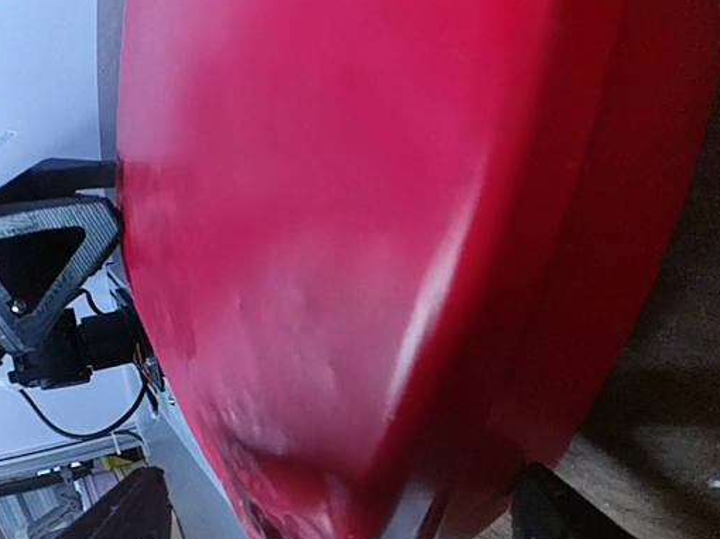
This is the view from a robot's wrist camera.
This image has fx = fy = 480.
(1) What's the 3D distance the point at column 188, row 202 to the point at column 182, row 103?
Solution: approx. 0.022 m
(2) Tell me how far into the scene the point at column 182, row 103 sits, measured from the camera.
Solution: approx. 0.095 m
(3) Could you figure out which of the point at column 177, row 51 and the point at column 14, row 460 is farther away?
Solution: the point at column 14, row 460
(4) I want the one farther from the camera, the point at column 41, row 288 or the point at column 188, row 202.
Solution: the point at column 41, row 288
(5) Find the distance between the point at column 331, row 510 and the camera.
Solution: approx. 0.067 m
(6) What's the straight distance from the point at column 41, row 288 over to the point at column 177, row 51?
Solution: approx. 0.136 m
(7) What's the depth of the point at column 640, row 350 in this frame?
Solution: approx. 0.093 m
